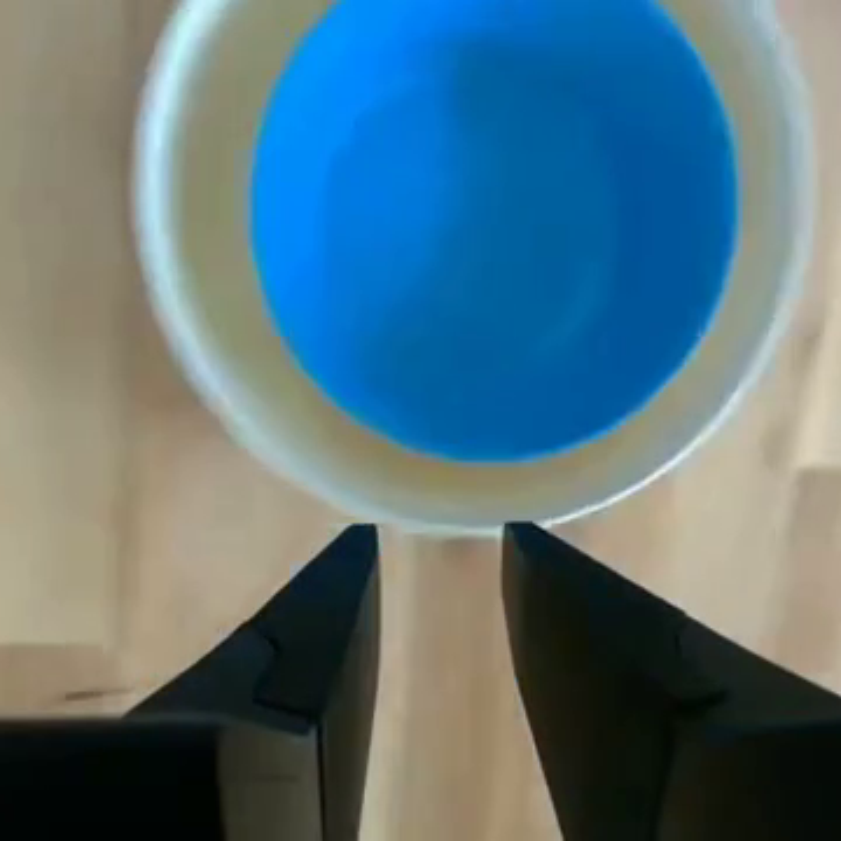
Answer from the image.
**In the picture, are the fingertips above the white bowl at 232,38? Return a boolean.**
False.

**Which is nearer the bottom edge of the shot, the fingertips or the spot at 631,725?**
The spot at 631,725 is closer to the bottom edge than the fingertips.

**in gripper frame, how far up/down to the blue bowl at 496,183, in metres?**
The up/down move of the end effector in its own frame that lines it up with the blue bowl at 496,183 is 0.045 m up.

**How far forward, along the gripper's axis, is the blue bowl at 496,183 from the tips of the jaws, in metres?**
The blue bowl at 496,183 is 0.128 m ahead.

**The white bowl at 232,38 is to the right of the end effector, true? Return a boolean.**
False

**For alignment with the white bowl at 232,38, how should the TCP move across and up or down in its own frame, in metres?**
Move 0.044 m to the left and 0.078 m up.

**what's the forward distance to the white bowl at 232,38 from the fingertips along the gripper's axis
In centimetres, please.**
Estimated 9.3 cm.

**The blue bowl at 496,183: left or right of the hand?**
Easy: right.

